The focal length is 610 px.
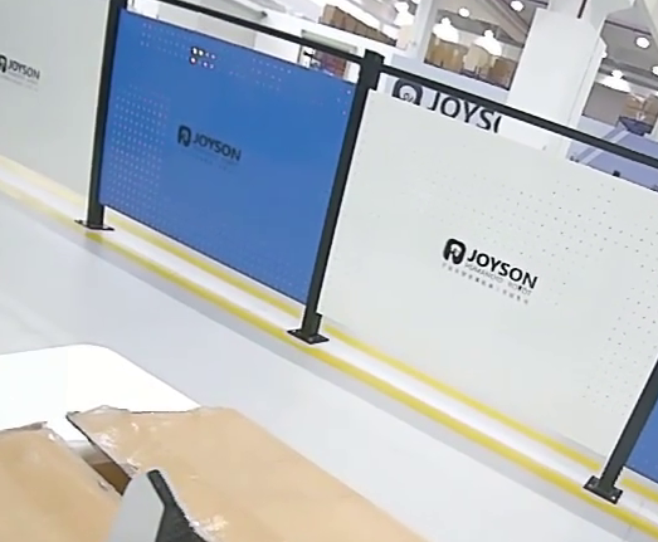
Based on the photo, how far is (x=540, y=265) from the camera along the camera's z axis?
87.39 inches

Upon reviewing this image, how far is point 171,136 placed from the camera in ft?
10.246

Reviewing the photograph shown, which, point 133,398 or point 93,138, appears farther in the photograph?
point 93,138

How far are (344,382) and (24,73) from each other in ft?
7.579

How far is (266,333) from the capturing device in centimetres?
266.9

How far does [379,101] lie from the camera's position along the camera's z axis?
257.2 cm

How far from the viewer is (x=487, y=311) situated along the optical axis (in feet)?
7.742

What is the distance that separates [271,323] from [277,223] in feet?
1.451

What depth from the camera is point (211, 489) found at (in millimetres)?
342

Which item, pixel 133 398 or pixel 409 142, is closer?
pixel 133 398

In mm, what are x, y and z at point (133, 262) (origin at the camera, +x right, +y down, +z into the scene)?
(-863, 9, 3097)

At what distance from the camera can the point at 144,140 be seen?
3.212 metres

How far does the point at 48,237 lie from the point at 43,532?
10.026 feet

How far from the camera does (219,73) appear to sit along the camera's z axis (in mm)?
2948

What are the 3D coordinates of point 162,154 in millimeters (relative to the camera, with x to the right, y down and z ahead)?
(-730, -472, 3160)

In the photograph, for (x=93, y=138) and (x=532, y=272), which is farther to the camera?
(x=93, y=138)

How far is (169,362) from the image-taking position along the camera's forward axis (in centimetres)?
222.1

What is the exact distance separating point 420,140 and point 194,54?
109.6cm

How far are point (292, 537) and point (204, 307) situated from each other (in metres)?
2.498

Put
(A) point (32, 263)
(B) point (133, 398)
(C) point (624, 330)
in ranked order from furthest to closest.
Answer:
(A) point (32, 263)
(C) point (624, 330)
(B) point (133, 398)

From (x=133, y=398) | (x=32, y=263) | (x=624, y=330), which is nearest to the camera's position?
(x=133, y=398)

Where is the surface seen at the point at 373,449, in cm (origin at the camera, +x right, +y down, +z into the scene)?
(11.1, 58.8, 194.1)

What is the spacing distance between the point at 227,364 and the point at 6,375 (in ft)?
5.104
